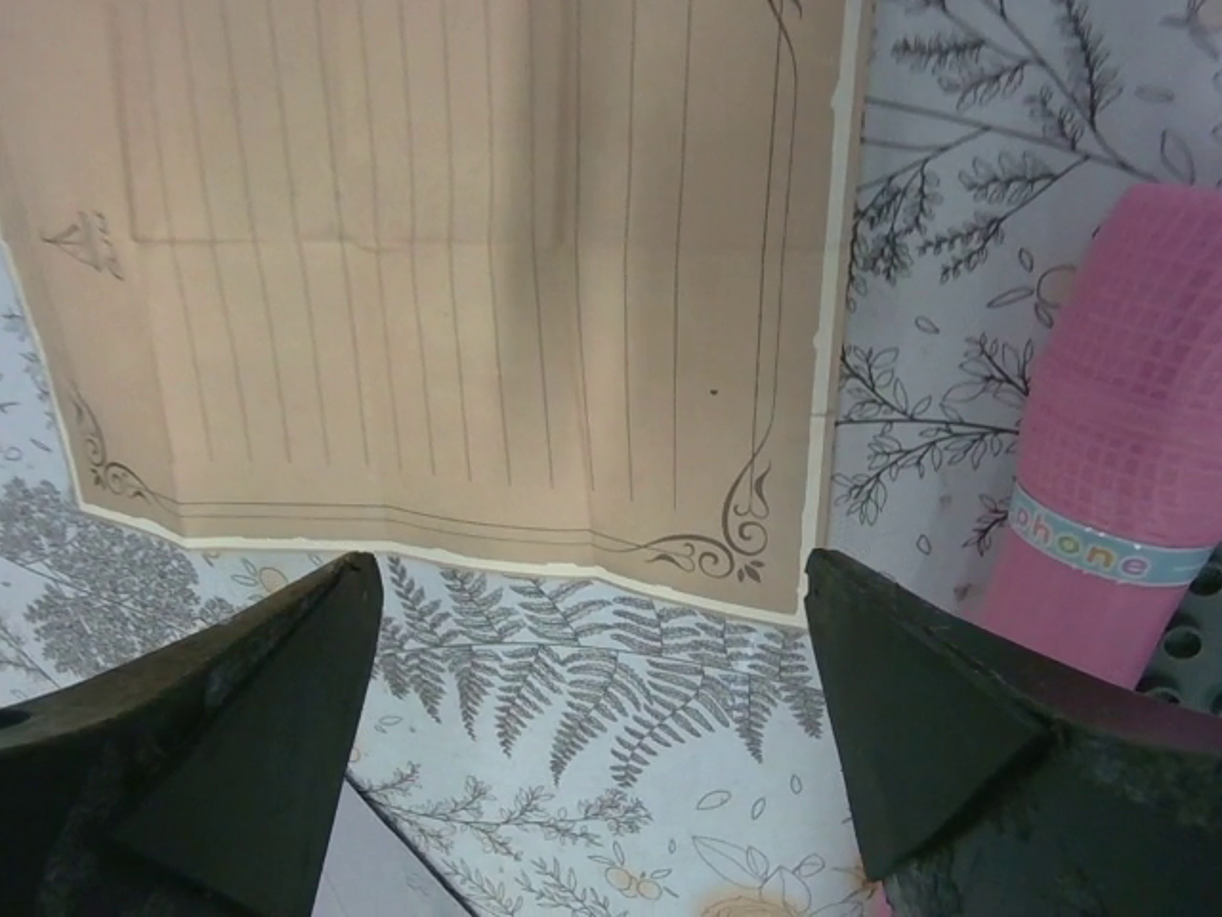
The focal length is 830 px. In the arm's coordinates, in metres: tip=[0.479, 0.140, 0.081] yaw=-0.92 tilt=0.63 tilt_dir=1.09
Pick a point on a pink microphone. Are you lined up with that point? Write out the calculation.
Pink microphone: pixel (1180, 363)
Where the gripper would land, going straight down: (675, 456)
Gap right in the picture ~ 0.096 m
Gap up in the picture ~ 0.037 m
Picture right, in the arm's axes = (cos(yaw), sin(yaw)) = (cos(-0.92), sin(-0.92)) = (0.606, -0.796)
Picture up, in the arm's axes = (-sin(yaw), cos(yaw)) = (0.796, 0.606)
Move = gap right * picture right + gap up * picture up = 0.096 * (0.606, -0.796) + 0.037 * (0.796, 0.606) = (0.088, -0.054) m
Target = tip + move = (0.479, 0.140) + (0.088, -0.054) = (0.567, 0.086) m
Distance to move = sqrt(0.088**2 + (-0.054)**2) = 0.103 m
Lined up (within 0.02 m)? 0.103 >= 0.02, so no
